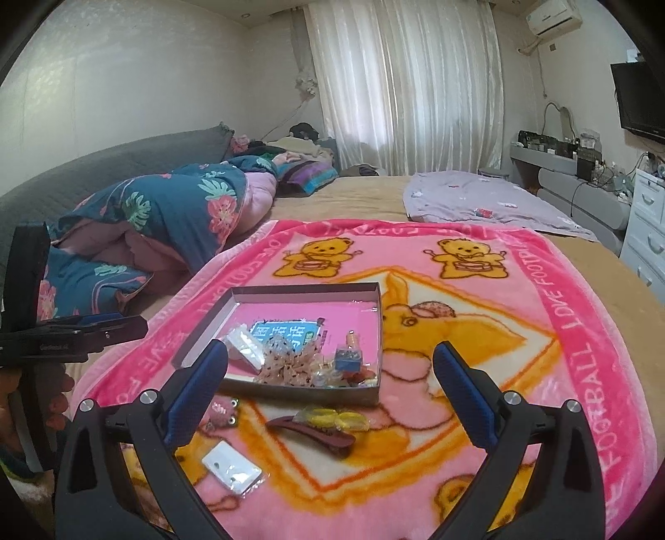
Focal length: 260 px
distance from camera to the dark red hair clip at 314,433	22.9 cm
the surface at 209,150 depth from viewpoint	169.1 cm
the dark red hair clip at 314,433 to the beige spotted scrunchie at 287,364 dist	10.9 cm
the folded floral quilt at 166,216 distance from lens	52.7 cm
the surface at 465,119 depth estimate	205.2 cm
